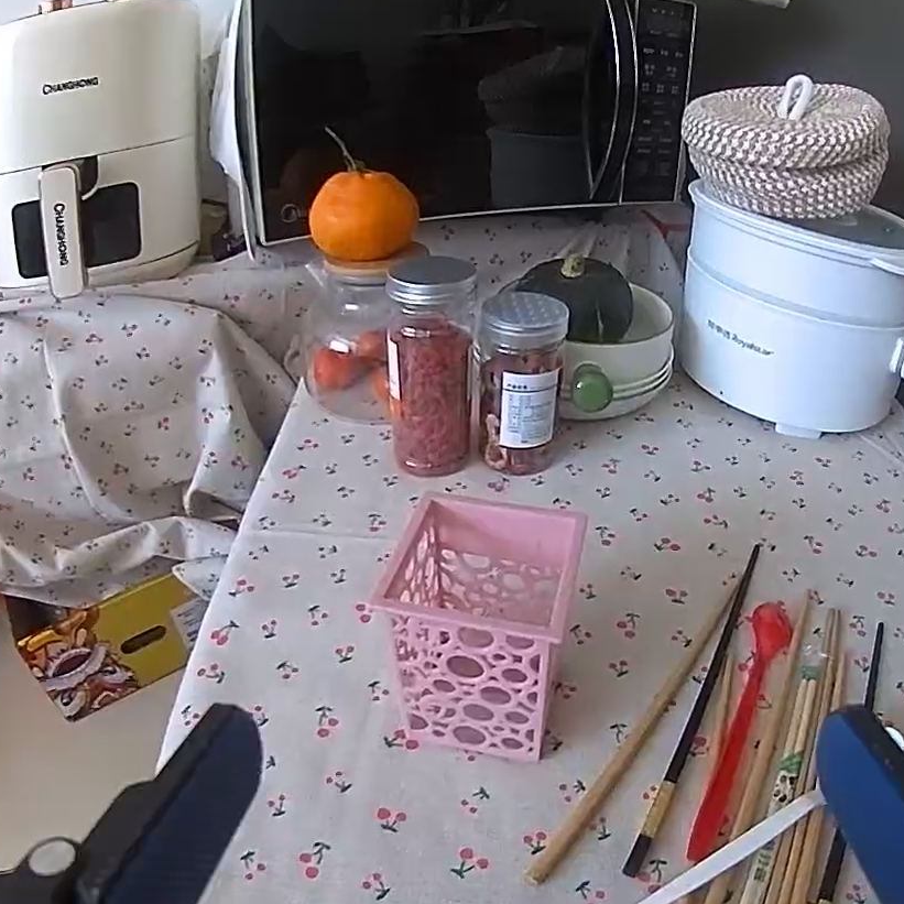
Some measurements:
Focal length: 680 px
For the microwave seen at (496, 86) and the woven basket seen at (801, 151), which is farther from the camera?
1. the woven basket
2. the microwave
2
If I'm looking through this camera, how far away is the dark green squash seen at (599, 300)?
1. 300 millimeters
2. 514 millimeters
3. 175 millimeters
2
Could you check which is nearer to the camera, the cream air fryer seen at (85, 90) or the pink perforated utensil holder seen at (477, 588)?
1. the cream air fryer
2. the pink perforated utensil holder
2
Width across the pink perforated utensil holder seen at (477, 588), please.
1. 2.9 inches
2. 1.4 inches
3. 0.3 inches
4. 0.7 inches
1
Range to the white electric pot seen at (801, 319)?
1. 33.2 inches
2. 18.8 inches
2
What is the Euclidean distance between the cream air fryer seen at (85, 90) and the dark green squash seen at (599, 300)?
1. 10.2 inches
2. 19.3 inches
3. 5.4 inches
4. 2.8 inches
2
